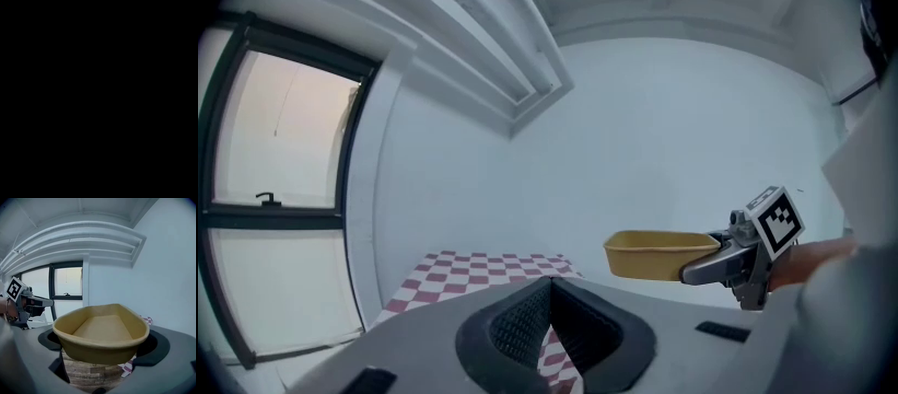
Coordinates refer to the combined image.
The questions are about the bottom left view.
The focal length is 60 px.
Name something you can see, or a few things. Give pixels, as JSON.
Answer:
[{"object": "shallow yellow container", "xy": [102, 330]}]

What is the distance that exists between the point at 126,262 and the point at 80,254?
3.141 ft

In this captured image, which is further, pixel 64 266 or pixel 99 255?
pixel 64 266

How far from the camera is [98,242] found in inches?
33.83

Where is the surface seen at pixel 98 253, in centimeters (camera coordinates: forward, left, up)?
(100.7, 0.2, 85.1)

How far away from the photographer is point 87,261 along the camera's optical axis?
0.977 metres

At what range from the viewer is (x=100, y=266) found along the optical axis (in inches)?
41.25

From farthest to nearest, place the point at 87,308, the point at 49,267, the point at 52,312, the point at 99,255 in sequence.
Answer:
1. the point at 52,312
2. the point at 49,267
3. the point at 99,255
4. the point at 87,308

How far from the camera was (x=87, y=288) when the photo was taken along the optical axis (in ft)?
3.450

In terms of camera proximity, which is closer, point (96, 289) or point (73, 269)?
point (96, 289)

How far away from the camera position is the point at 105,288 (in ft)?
3.665

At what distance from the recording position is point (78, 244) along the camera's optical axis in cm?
89.1

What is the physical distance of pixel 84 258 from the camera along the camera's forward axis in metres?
0.967

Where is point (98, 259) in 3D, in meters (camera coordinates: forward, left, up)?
(1.025, 0.001, 0.721)

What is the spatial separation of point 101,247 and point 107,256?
0.233 meters

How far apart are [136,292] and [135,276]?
1.090 ft

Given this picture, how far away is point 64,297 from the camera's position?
1.323 metres

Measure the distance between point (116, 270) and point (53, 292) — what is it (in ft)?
5.247
